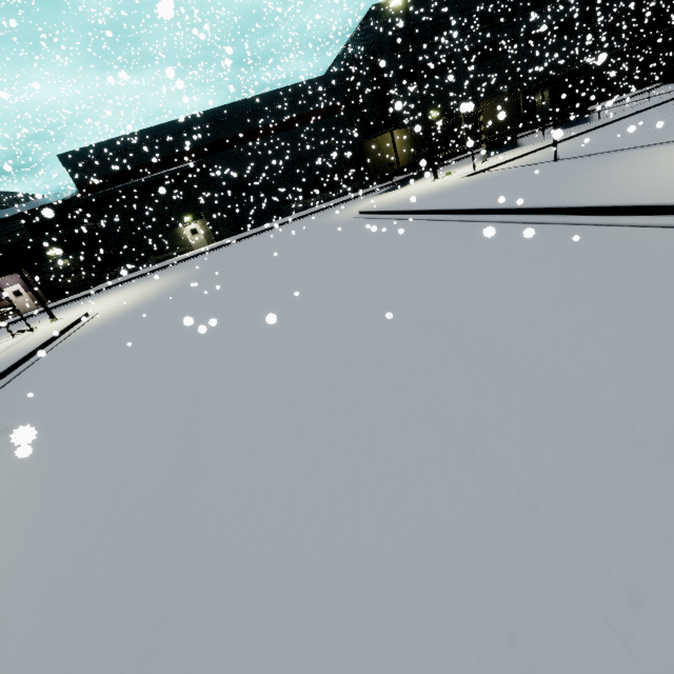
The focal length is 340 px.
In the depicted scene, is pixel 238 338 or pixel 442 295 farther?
pixel 238 338

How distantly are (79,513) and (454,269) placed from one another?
277 inches

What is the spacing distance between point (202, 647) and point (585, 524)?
2588mm

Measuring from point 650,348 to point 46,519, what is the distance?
672cm

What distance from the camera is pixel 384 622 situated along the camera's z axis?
2.01 metres

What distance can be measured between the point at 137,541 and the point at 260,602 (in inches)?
62.4

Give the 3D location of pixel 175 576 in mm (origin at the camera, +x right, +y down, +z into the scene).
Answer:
(-1301, 1929, 2713)

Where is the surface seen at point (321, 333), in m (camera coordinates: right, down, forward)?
(-0.28, -0.07, 6.13)

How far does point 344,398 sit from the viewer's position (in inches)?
163

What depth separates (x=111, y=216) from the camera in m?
31.7

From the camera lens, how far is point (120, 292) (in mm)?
23156

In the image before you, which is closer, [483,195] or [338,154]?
[483,195]

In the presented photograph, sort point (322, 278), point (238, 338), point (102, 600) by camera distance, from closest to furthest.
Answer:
point (102, 600)
point (238, 338)
point (322, 278)

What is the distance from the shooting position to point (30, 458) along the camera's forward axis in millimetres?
5344

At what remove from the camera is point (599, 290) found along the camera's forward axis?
178 inches

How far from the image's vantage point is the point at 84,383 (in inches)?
309

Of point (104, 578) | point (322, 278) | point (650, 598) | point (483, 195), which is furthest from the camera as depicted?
point (483, 195)

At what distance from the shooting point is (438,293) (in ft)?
20.0

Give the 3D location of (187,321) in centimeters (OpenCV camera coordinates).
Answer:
(-253, -26, 572)

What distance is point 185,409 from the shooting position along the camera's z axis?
5.18 meters

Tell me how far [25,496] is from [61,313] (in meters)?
23.9

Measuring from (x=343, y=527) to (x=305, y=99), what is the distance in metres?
39.6

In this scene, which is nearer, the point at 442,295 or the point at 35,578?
the point at 35,578
